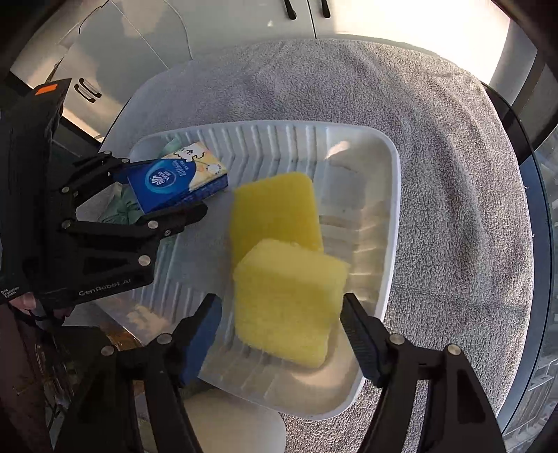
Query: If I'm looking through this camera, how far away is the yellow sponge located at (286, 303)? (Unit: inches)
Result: roughly 4.0 inches
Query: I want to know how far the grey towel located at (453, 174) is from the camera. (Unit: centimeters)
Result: roughly 12.9 centimeters
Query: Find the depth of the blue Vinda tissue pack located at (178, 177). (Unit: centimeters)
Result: roughly 14.4 centimeters
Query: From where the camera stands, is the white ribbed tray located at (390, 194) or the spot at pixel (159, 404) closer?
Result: the spot at pixel (159, 404)
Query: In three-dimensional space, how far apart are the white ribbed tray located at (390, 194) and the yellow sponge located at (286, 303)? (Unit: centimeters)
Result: roughly 8.8 centimeters
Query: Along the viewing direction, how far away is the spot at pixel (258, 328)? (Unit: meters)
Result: roughly 0.107 meters
